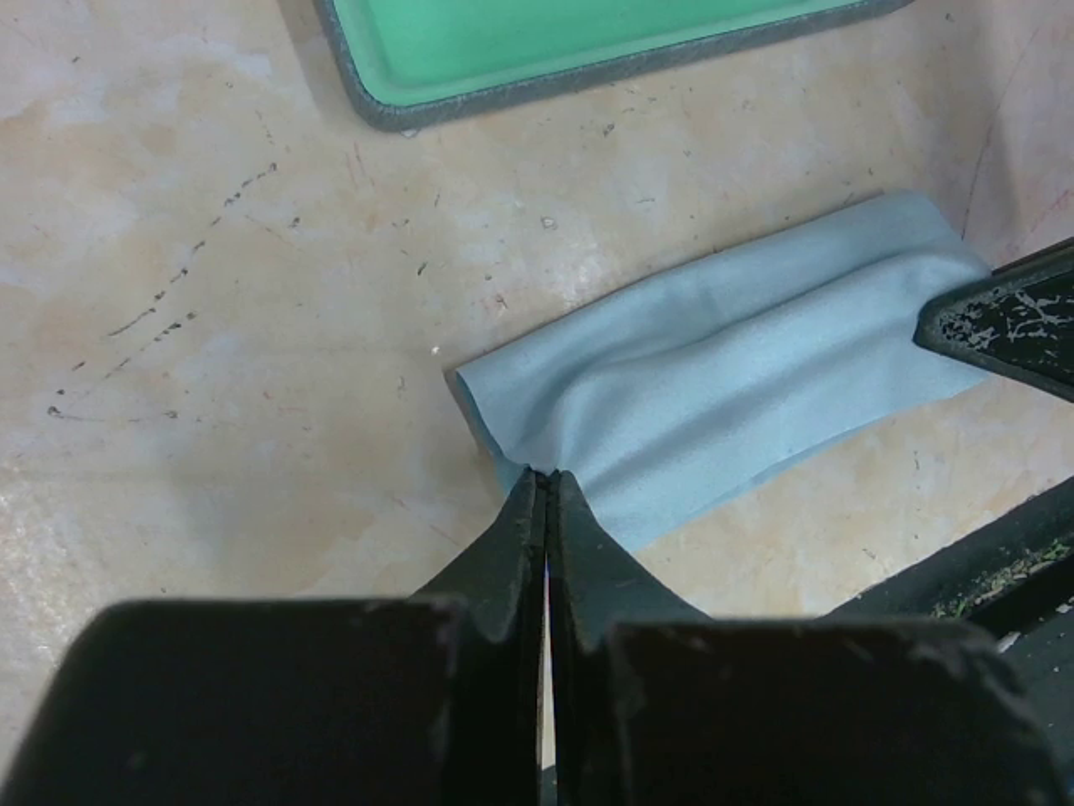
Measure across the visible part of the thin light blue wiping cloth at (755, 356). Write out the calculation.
Physical size ≈ 14.0 cm
Endpoints: (501, 481), (970, 252)
Apparent size = √((970 - 501)² + (481 - 252)²) = 522 px
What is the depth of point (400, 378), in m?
0.151
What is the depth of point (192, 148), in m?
0.134
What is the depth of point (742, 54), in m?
0.172
